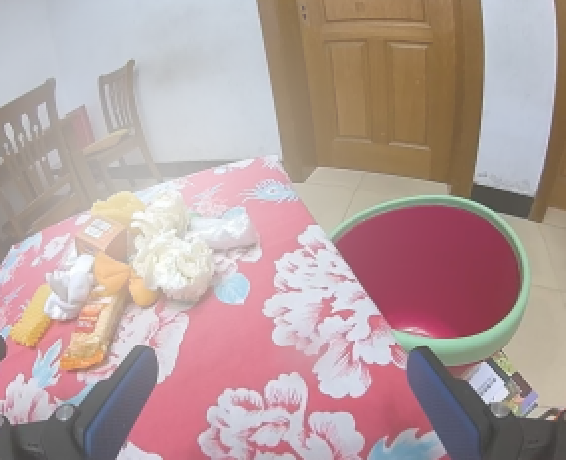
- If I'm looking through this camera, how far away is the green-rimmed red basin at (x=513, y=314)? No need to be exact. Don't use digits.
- Eight inches.
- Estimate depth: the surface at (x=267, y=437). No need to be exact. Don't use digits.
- Six inches.
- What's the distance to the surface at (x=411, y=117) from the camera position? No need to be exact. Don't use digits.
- Fifty-three inches.
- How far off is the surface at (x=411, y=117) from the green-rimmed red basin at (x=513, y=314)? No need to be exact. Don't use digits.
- Fifty-five inches.
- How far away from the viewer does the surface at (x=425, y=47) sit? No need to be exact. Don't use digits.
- Forty-three inches.
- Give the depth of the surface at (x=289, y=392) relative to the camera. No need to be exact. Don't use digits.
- Seven inches.
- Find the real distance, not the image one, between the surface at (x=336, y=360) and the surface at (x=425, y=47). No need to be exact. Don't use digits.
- Fifty-eight inches.
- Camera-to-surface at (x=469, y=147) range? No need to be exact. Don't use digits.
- Forty-three inches.
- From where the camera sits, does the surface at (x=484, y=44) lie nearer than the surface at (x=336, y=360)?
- No.
